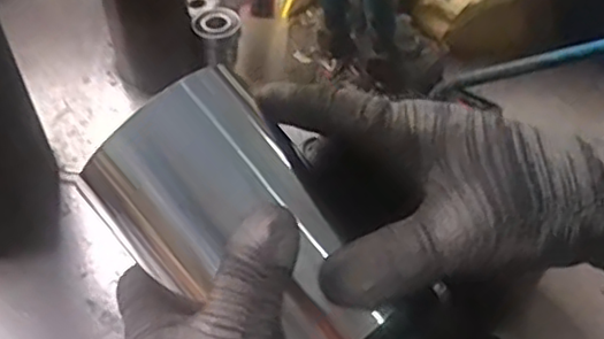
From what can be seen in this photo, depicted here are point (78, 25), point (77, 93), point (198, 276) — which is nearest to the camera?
point (198, 276)

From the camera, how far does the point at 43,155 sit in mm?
519

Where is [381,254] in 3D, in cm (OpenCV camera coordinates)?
(3.0, 3.3, 28.2)

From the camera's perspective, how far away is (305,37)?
2.532 ft

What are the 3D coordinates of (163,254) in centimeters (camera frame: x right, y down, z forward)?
(-6.0, 3.7, 31.4)

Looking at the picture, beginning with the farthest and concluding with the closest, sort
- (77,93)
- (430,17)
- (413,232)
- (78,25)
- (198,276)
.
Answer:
1. (430,17)
2. (78,25)
3. (77,93)
4. (198,276)
5. (413,232)

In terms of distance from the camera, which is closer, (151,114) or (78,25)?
(151,114)

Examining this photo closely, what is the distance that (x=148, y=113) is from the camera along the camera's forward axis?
0.318 metres

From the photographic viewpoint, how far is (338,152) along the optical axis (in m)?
0.333

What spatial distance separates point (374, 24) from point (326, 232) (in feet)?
1.277

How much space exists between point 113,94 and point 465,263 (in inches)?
15.15

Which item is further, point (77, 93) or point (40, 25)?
point (40, 25)

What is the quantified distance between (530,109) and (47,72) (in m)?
0.845

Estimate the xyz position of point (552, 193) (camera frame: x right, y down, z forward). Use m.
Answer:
(0.098, 0.010, 0.291)

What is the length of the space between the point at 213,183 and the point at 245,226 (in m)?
0.045

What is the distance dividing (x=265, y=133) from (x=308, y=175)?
0.027 metres

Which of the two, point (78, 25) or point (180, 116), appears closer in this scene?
point (180, 116)

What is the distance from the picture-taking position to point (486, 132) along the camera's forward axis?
30.5 centimetres

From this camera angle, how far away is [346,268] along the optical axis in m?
0.287

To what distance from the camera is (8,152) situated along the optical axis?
0.465 metres

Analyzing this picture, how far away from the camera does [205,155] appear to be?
320mm

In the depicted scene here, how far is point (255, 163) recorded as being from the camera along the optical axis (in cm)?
32.3

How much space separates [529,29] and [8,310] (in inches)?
42.45
